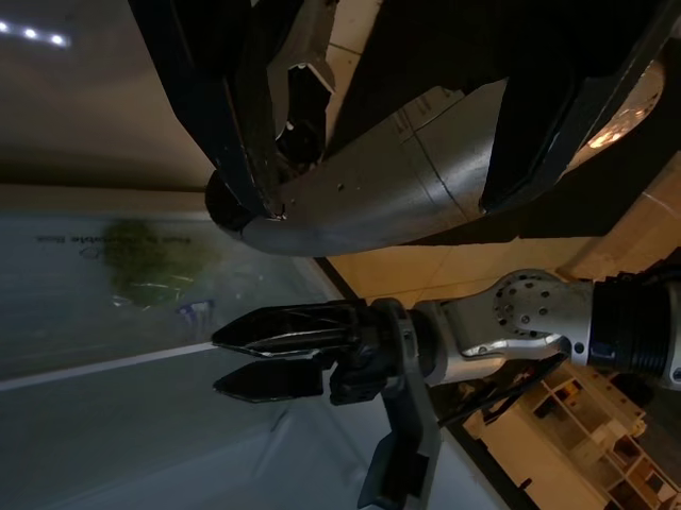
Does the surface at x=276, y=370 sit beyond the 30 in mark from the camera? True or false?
False
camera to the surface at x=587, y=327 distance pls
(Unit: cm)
27.6 cm
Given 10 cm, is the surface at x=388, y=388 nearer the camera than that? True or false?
False
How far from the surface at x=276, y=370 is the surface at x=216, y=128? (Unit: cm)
25.0 cm
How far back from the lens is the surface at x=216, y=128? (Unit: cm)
7.4 cm
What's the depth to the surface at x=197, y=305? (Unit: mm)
465 mm
